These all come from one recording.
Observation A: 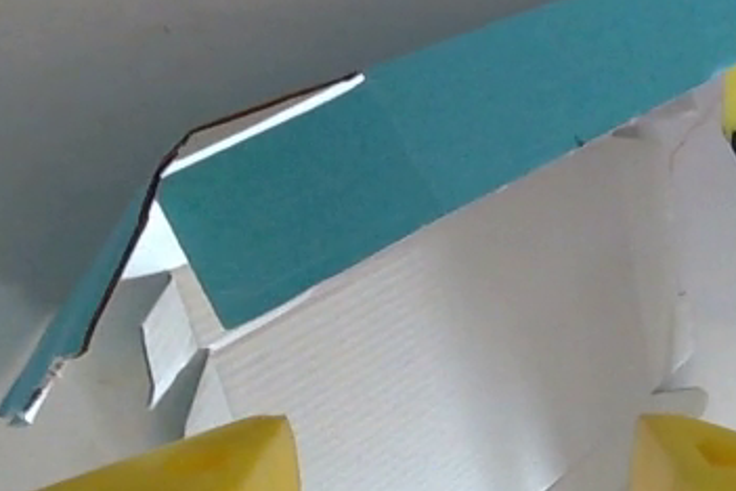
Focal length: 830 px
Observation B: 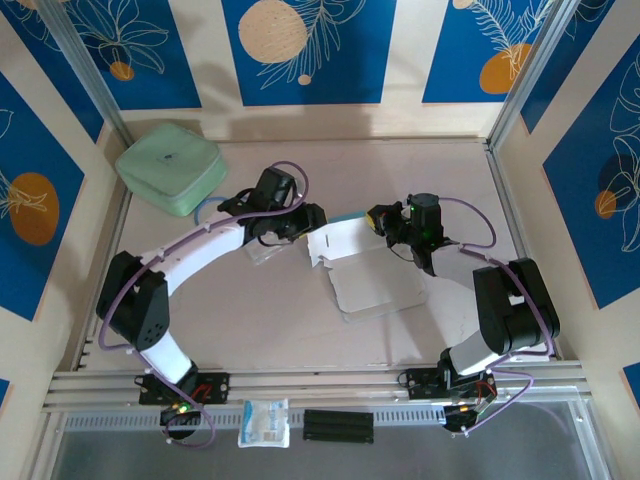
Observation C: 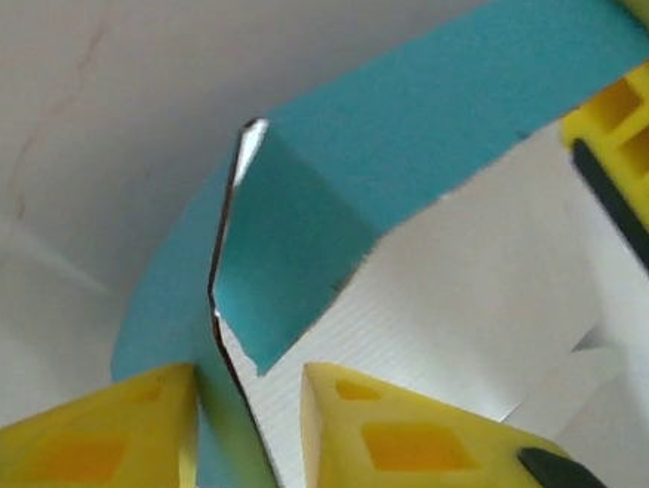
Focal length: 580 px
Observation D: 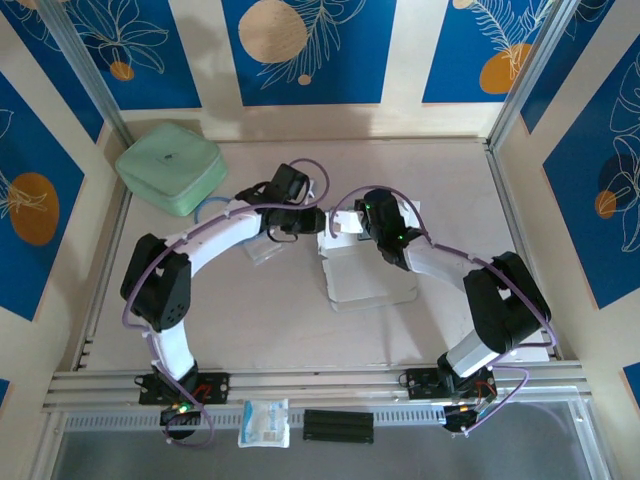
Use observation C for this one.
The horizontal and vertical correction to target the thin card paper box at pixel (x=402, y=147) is 2.2 cm to the right and 3.9 cm up.
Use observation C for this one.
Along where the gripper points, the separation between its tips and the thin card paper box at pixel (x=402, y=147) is 0.9 cm.
